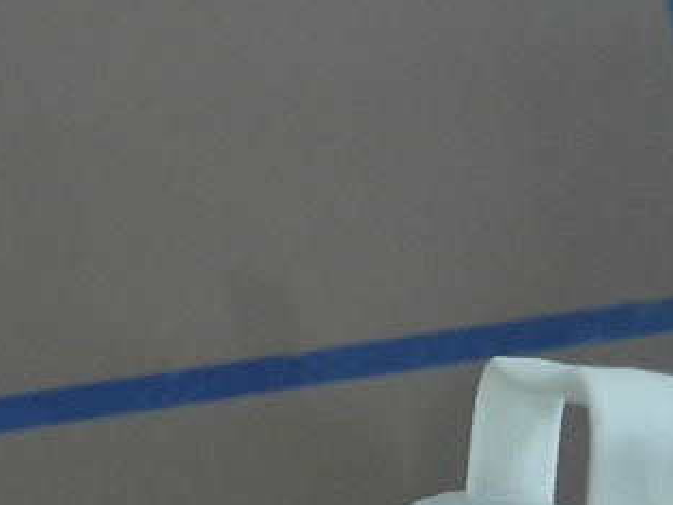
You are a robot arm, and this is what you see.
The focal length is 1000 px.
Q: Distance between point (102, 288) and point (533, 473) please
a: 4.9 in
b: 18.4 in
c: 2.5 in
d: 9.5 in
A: a: 4.9 in
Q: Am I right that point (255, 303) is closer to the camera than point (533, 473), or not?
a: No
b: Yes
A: a: No
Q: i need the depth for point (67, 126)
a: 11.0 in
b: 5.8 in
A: a: 11.0 in
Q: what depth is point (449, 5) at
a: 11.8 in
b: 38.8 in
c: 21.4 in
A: a: 11.8 in
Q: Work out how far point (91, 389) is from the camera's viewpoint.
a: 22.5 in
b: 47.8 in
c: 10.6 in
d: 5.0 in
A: c: 10.6 in
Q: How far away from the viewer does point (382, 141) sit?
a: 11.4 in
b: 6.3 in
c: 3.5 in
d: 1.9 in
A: a: 11.4 in
